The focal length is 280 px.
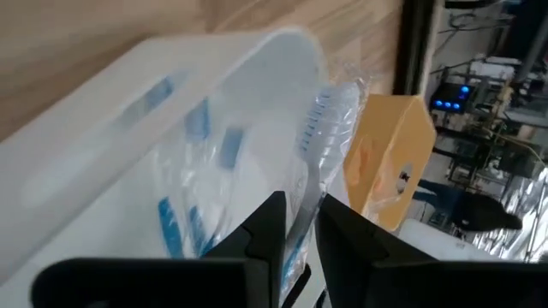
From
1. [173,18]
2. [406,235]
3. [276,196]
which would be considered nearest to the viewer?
[276,196]

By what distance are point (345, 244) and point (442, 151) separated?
199.15 inches

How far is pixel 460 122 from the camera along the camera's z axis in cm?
418.1

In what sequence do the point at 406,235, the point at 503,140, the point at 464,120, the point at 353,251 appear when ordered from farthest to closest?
the point at 406,235
the point at 464,120
the point at 503,140
the point at 353,251

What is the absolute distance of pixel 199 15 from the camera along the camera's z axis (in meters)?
0.152

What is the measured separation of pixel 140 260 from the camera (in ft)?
0.118

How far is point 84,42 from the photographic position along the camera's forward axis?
11.7 cm

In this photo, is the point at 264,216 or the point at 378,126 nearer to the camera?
the point at 264,216

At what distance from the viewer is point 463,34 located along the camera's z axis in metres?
3.728

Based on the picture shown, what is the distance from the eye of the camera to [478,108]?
390.7 centimetres

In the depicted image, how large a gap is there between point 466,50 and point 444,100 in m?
0.706

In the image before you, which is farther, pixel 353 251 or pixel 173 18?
pixel 173 18

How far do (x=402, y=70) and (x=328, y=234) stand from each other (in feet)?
1.272

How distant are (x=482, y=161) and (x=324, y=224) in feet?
15.958

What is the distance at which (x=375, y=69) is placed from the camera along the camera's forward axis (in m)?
0.354

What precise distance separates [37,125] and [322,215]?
11.7cm

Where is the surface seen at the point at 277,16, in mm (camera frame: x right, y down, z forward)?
(2, -98, 196)

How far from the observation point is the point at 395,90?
428 mm

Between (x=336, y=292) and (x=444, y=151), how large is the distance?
502.7cm

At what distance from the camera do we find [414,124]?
0.318m

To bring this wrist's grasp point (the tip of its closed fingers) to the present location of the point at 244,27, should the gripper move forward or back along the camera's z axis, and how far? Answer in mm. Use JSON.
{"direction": "forward", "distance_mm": 68}

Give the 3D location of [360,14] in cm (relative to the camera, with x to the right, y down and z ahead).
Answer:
(8.6, -14.2, 27.9)

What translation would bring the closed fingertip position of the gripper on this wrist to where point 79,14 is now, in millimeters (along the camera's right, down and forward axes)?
(-90, -76, 3)

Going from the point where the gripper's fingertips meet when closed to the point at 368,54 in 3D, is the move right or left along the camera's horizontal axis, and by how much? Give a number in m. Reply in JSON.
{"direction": "right", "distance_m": 0.099}

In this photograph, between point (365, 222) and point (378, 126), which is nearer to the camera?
point (365, 222)

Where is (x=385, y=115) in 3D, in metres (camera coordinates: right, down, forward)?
(0.099, -0.035, 0.246)

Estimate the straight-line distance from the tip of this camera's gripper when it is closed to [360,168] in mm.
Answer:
150
